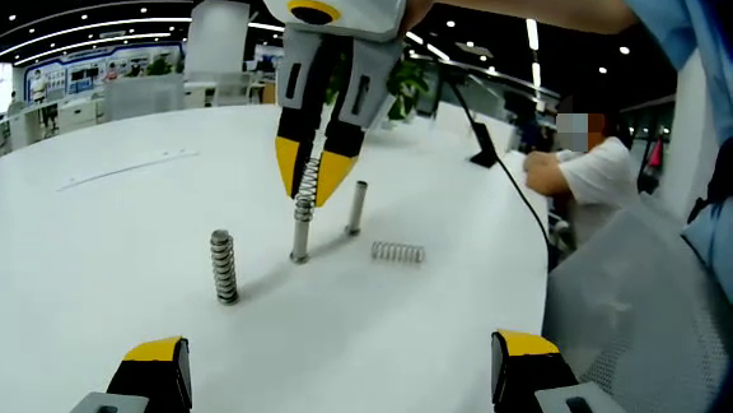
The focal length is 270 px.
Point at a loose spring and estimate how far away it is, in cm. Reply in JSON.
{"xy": [398, 253], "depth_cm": 27.4}
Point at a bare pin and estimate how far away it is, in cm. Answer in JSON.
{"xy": [358, 209], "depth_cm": 28.4}
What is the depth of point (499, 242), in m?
0.33
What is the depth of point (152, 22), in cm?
374.1
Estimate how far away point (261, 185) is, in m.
0.38
